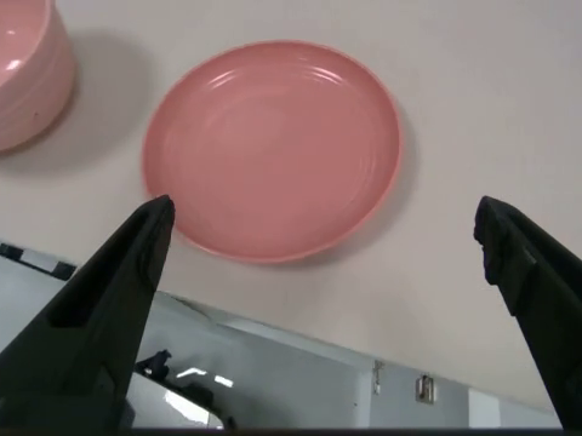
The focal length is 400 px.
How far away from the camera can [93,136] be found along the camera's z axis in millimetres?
307

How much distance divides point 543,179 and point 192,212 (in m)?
0.235

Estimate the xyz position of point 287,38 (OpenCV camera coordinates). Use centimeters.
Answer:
(-0.3, -15.2, 33.0)

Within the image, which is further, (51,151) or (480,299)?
(51,151)

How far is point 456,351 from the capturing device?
8.54 inches

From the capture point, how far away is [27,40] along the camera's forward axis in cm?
30.8

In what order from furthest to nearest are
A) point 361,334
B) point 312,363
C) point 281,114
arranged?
point 312,363, point 281,114, point 361,334

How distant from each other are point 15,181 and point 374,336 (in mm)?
283

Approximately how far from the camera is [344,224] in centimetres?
24.9

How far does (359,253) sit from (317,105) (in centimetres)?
11.6

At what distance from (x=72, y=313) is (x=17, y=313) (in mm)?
1272

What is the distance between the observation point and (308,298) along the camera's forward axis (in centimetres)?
23.8

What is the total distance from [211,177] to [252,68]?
0.090 metres

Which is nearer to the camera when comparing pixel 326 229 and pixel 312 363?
pixel 326 229

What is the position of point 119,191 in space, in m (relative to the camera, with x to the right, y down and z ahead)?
(-0.124, -0.019, 0.284)

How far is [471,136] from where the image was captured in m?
0.273

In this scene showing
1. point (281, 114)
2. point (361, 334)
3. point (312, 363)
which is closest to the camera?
point (361, 334)

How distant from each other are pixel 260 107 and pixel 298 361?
0.784m

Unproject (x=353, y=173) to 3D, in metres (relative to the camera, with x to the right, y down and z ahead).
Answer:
(0.042, -0.030, 0.266)

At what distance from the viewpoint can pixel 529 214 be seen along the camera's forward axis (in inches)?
9.60

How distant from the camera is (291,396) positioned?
3.036ft

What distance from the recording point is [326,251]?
0.249 meters
